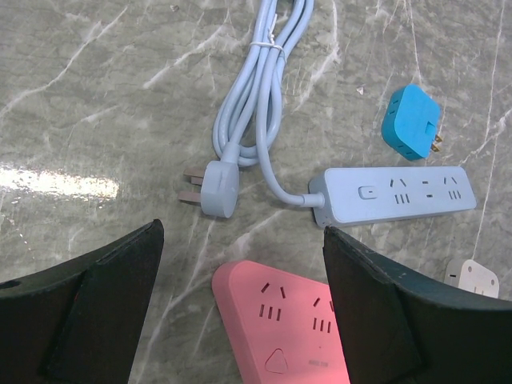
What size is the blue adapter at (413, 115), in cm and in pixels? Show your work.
Physical size ≈ 6.8 cm
Edge pixels: (400, 154), (422, 91)
Size in pixels = sqrt((422 - 400)^2 + (154 - 91)^2) = 67 px
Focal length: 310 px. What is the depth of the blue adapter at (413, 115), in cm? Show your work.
Depth = focal length * physical size / size in pixels = 310 * 6.8 / 67 = 31.5 cm
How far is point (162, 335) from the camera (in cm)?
20.4
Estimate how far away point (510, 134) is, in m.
0.399
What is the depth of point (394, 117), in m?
0.292
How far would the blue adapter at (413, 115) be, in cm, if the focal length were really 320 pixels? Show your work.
Depth = focal length * physical size / size in pixels = 320 * 6.8 / 67 = 32.5 cm
